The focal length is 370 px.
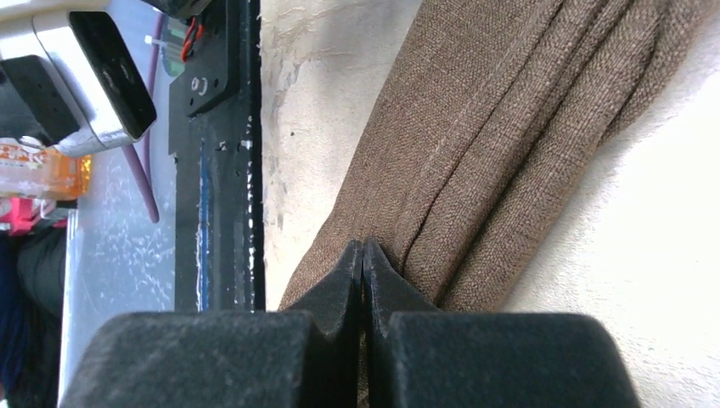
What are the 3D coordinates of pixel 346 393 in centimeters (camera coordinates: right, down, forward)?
(-0.3, 3.1, 6.3)

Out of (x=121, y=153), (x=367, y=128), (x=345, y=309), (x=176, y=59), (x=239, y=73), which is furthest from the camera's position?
(x=121, y=153)

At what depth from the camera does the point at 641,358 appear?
0.322 feet

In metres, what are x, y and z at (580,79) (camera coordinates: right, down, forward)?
(0.059, -0.036, 0.101)

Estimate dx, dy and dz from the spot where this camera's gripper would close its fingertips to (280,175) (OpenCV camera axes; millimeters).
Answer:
(-49, -36, 69)

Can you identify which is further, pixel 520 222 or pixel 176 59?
pixel 176 59

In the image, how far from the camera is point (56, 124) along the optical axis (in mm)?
110

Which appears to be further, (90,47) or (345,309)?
(90,47)

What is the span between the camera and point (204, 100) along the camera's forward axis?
268 mm

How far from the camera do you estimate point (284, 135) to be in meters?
0.218

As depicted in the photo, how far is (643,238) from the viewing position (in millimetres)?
100

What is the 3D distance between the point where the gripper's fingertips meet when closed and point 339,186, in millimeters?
44

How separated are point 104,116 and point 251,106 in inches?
5.27

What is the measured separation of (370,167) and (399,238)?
0.039m

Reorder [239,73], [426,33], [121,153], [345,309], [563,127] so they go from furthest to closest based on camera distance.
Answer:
[121,153] → [239,73] → [426,33] → [563,127] → [345,309]

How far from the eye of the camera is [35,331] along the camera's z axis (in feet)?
2.424

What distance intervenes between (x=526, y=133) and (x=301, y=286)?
0.399ft

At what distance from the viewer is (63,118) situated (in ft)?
0.363

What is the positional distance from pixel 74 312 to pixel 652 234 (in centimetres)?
69.3

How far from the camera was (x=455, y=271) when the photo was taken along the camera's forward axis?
122 millimetres

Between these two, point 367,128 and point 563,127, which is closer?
point 563,127

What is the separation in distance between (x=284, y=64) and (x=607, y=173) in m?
0.185

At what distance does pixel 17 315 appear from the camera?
73.2 centimetres

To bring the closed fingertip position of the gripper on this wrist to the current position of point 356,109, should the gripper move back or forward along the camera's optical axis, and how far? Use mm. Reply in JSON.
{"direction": "forward", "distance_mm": 29}

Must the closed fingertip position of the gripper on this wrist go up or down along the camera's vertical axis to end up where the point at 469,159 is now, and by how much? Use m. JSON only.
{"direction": "up", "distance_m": 0.031}

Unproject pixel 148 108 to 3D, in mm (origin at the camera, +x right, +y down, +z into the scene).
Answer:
(-79, -37, 132)
